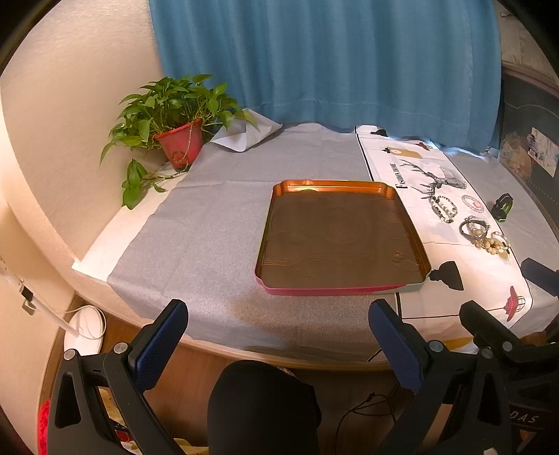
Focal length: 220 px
From where this photo was taken, how far away is point (454,246), in cm?
Answer: 28.3 centimeters
Check if point (407,200) is closer to camera than point (457,258).
Answer: No
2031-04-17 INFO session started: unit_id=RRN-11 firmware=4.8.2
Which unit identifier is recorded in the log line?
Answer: RRN-11
Report the depth value at point (434,235). Use cm.
Answer: 30.6 centimeters
Measured from the camera, is the empty copper-coloured tray at (340,238) farther than the potted plant at (174,133)?
Answer: No
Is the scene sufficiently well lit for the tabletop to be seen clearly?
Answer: Yes, the scene is brightly lit and the tabletop is clearly visible.
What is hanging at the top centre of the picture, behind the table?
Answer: A blue curtain
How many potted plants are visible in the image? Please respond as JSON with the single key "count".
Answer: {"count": 1}
